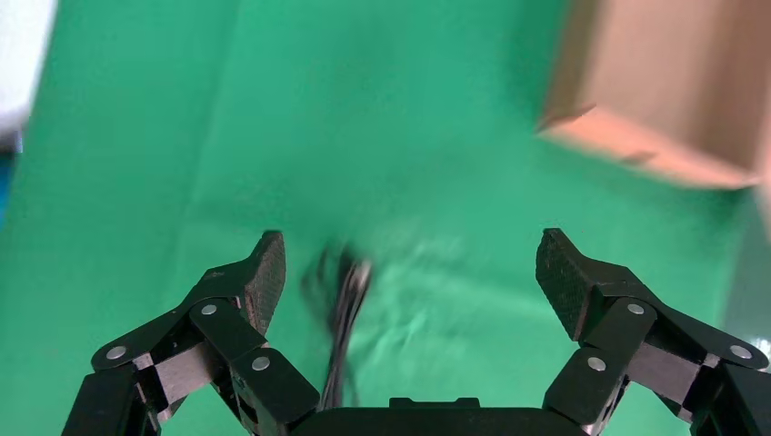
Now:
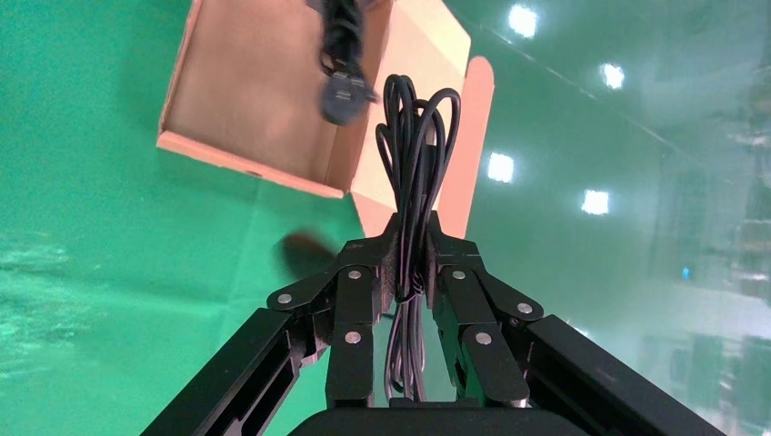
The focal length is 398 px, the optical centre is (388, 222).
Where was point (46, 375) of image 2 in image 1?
[444, 373]
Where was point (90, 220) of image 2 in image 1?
[481, 209]
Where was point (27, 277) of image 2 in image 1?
[431, 270]
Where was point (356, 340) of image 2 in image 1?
on the gripper
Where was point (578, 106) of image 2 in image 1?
out of view
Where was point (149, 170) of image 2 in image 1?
[530, 153]
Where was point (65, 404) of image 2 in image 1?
hidden
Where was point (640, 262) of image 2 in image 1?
out of view
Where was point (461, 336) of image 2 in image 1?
on the gripper
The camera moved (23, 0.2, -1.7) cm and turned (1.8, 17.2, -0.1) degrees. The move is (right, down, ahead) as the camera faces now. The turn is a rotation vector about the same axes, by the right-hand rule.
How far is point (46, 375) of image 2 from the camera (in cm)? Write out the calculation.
Same point in image 1: (444, 373)
Lens distortion: small
Without the rotation = (444, 373) rotated by (-1.8, -17.2, 0.1) degrees = (323, 388)
Parallax in x = 323 − 46 = 277 px
Pixels from centre = 323 − 388 = -65 px
Depth = (focal length × move right − pixels from centre × move ahead) / parallax = (398 × 23 − (-65) × (-1.7)) / 277 = (9154 − 110.5) / 277 = 9043.5 / 277 = 32.6 cm
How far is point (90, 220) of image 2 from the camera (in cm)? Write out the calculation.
Same point in image 1: (481, 209)
Lens distortion: small
Without the rotation = (481, 209) rotated by (-1.8, -17.2, 0.1) degrees = (360, 222)
Parallax in x = 360 − 90 = 270 px
Pixels from centre = 360 − 388 = -28 px
Depth = (focal length × move right − pixels from centre × move ahead) / parallax = (398 × 23 − (-28) × (-1.7)) / 270 = (9154 − 47.6) / 270 = 9106.4 / 270 = 33.7 cm
